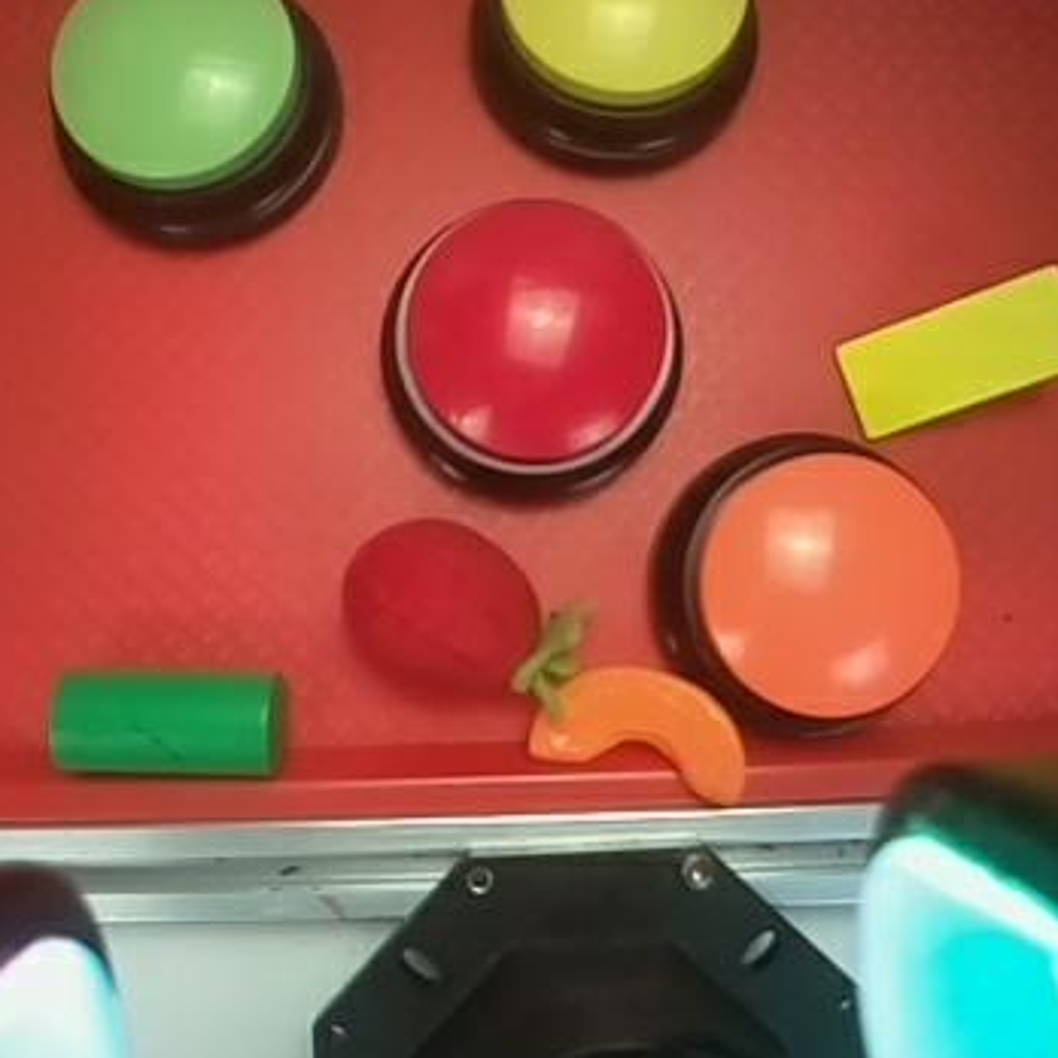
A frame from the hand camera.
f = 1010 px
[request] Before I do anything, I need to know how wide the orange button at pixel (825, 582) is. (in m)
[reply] About 0.071 m.
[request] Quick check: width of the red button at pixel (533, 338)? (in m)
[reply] About 0.078 m.
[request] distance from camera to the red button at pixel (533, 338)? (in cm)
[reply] About 26.2 cm.
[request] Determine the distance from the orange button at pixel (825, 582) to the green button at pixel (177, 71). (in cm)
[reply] About 22.3 cm.
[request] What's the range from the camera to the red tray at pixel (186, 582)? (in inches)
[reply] About 11.4 in.
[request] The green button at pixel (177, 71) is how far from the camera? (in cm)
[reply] About 26.9 cm.
